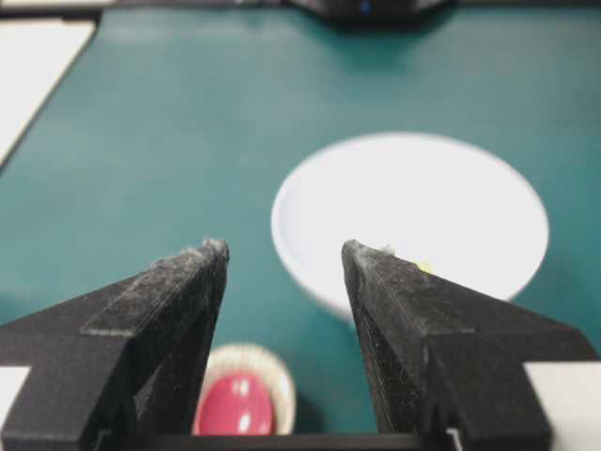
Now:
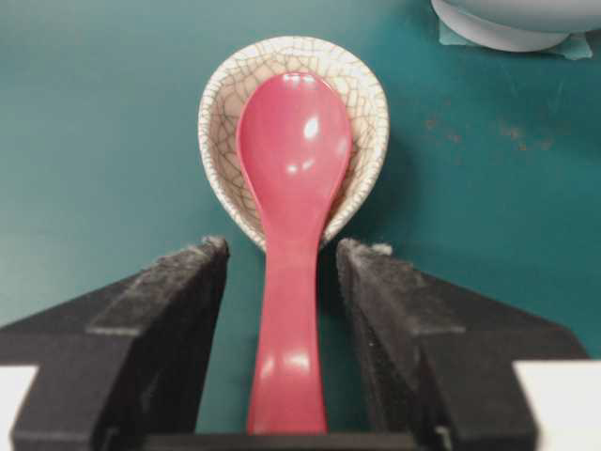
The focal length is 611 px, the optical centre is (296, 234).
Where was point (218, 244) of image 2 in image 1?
on the gripper
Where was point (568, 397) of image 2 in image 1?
on the gripper
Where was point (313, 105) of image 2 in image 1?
[247, 397]
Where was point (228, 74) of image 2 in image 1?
hidden
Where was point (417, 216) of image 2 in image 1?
out of view
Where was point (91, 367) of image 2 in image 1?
on the gripper
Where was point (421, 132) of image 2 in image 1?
[330, 402]
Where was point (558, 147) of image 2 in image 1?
hidden
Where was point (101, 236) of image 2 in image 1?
out of view
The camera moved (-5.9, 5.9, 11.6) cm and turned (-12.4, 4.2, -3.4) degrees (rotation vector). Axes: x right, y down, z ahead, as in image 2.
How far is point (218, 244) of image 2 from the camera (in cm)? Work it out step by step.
Match in image 1: it moves with the camera, so can't triangulate
Estimated depth ~ 14.6 cm
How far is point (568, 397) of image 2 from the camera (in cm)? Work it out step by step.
Match in image 1: it moves with the camera, so can't triangulate
Estimated depth ~ 7.8 cm
